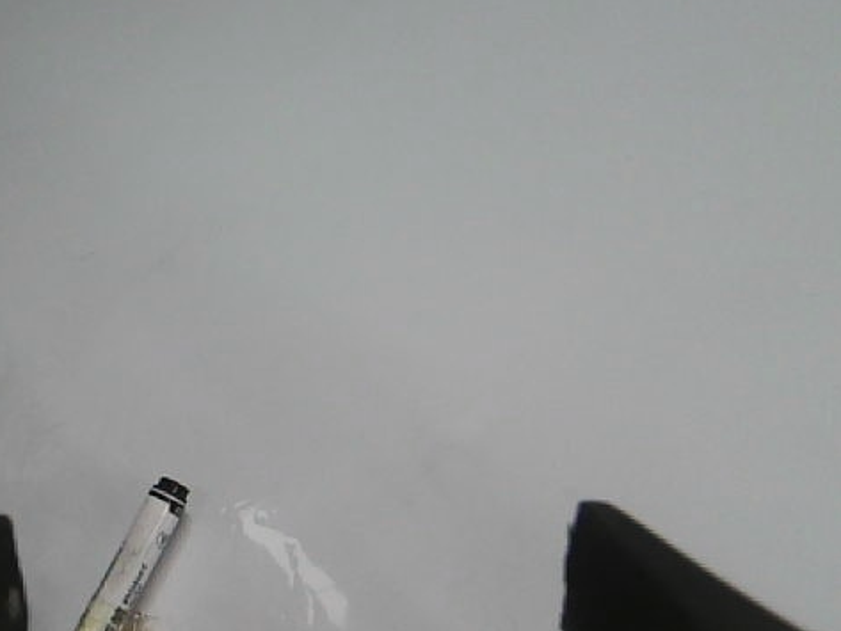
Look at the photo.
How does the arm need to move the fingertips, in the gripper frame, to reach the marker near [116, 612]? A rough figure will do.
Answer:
7 cm left, 14 cm down and 17 cm forward.
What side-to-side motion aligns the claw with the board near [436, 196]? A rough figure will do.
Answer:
6 cm right, approximately.
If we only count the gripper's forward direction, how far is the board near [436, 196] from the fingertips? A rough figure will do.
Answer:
The board near [436, 196]: 28 cm.
